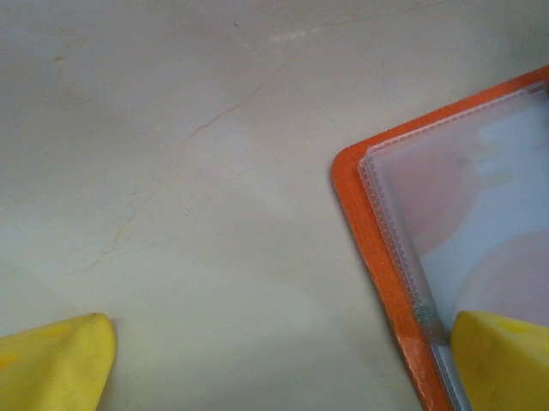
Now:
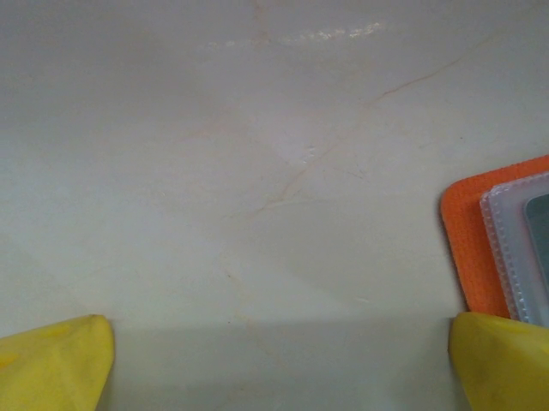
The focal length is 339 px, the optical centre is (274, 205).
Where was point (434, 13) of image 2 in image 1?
[231, 46]
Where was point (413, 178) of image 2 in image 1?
[238, 206]
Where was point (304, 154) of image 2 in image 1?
[128, 202]
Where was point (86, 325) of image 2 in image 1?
on the gripper
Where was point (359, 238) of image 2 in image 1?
[196, 272]
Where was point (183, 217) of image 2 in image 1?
[20, 283]
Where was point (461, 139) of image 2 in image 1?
[277, 160]
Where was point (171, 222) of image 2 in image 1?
[9, 291]
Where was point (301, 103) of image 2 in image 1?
[118, 153]
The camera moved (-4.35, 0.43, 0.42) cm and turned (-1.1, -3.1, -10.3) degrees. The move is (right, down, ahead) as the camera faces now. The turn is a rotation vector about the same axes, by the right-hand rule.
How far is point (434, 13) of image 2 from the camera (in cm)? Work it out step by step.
Match in image 1: (231, 46)
Lens distortion: small
With the camera's turn undone = (231, 46) rotated by (1.1, 3.1, 10.3) degrees = (279, 35)
Parallax in x = 279 - 434 = -155 px
Pixels from centre = 279 - 274 = 5 px
Depth = (focal length * move right - pixels from centre * move ahead) / parallax = (339 * (-4.35) - 5 * 0.42) / (-155) = (-1474.65 - 2.1) / (-155) = -1476.75 / (-155) = 9.5 cm
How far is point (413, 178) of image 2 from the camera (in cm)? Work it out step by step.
Match in image 1: (238, 206)
Lens distortion: small
With the camera's turn undone = (238, 206) rotated by (1.1, 3.1, 10.3) degrees = (257, 195)
Parallax in x = 257 - 413 = -156 px
Pixels from centre = 257 - 274 = -17 px
Depth = (focal length * move right - pixels from centre * move ahead) / parallax = (339 * (-4.35) - (-17) * 0.42) / (-156) = (-1474.65 - (-7.14)) / (-156) = -1467.51 / (-156) = 9.4 cm
